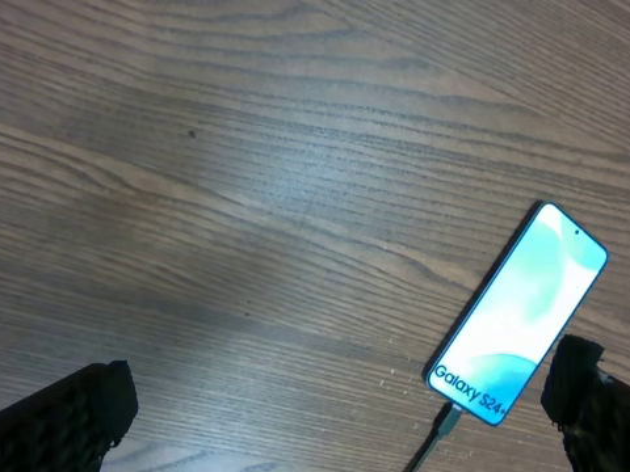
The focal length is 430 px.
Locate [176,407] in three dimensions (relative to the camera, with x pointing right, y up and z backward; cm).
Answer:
(-8.5, -10.6, -26.4)

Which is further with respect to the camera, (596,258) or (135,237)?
(596,258)

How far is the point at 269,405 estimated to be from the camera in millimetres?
277

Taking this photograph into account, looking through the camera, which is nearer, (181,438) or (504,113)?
(181,438)

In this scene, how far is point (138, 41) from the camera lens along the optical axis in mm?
235

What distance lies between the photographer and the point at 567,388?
9.0cm

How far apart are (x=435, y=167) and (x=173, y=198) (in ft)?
0.55

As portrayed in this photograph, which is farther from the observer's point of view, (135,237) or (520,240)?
(520,240)

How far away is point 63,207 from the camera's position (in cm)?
23.7

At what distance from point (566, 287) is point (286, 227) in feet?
0.69

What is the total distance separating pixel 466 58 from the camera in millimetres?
278

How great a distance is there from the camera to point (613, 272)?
325 millimetres

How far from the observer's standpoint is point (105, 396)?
0.09 m

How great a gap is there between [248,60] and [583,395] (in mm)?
231

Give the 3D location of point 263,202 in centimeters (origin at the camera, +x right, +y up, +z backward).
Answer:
(-3.1, 2.0, -26.0)

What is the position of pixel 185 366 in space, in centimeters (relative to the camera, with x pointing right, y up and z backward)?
(-7.9, -8.0, -26.2)

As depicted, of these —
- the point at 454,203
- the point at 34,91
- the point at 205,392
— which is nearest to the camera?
the point at 34,91

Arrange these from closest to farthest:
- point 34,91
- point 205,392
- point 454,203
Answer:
point 34,91
point 205,392
point 454,203

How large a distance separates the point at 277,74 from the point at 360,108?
0.06m

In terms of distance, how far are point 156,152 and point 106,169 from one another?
0.03m

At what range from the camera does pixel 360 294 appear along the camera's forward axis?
28.1cm

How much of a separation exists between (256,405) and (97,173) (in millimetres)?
170

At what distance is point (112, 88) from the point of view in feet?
0.77
